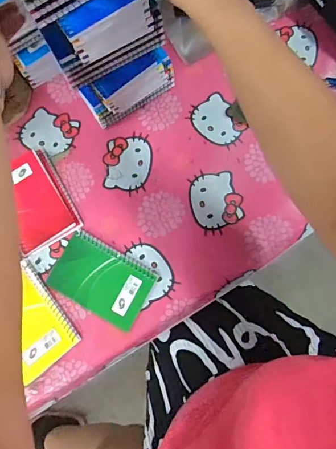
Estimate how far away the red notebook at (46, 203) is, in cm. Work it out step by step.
Edge pixels: (14, 158), (56, 241)
True span ≈ 13.3 cm
Span in the image = √((56 − 14)² + (241 − 158)²) = 93 px
Focal length ≈ 390 px
Distance = focal length × true span ÷ span in the image = 390 × 13.3 ÷ 93 = 55.8 cm
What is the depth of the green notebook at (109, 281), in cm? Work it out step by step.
Edge pixels: (59, 256), (143, 306)
True span ≈ 13.3 cm
Span in the image = √((143 − 59)² + (306 − 256)²) = 98 px
Distance = focal length × true span ÷ span in the image = 390 × 13.3 ÷ 98 = 52.9 cm
